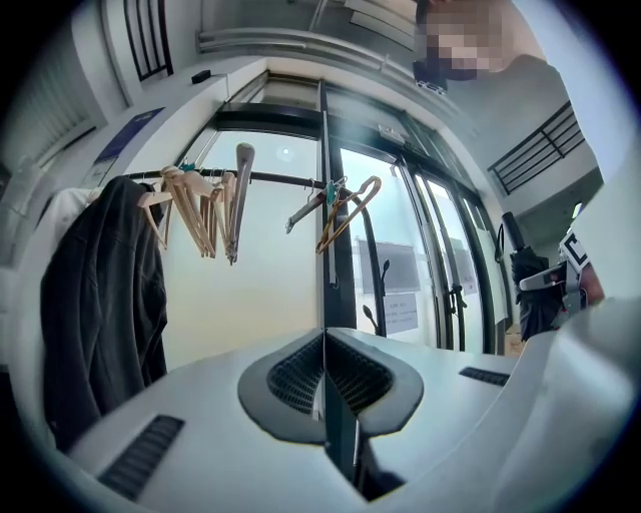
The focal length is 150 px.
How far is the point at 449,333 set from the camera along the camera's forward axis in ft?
2.540

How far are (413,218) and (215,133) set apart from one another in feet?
5.588

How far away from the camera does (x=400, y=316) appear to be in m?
0.748

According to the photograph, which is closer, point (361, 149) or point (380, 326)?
point (380, 326)

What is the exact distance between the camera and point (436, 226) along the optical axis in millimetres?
1033

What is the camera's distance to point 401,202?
3.415 ft

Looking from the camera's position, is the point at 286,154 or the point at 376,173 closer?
the point at 286,154

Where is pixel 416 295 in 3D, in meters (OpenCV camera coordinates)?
(0.572, 0.242, 0.819)

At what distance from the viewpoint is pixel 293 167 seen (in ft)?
3.059

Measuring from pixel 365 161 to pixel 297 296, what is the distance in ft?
3.751

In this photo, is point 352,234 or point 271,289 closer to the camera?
point 271,289

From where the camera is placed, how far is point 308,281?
27.48 inches

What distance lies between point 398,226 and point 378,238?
21.6cm

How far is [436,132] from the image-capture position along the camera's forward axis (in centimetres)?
237.1

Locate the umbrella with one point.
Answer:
(535, 311)

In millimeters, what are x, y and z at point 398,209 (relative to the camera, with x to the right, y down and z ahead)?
(549, -331, 1003)

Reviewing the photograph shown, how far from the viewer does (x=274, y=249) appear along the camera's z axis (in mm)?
702

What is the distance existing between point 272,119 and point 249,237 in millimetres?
1023
